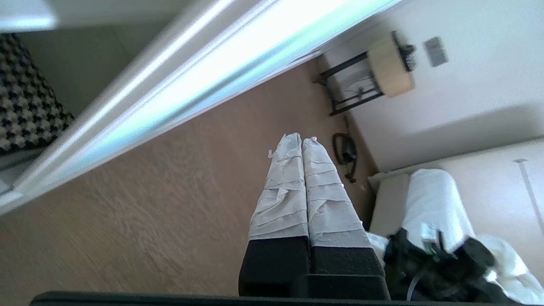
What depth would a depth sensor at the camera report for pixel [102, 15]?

roughly 27 cm

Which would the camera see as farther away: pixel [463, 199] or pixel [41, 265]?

pixel [463, 199]

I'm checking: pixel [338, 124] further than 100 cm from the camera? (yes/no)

yes

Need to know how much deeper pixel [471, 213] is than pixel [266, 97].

roughly 36 cm

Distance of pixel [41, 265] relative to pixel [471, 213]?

roughly 230 cm

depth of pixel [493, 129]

roughly 188 cm

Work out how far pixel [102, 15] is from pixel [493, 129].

roughly 234 cm

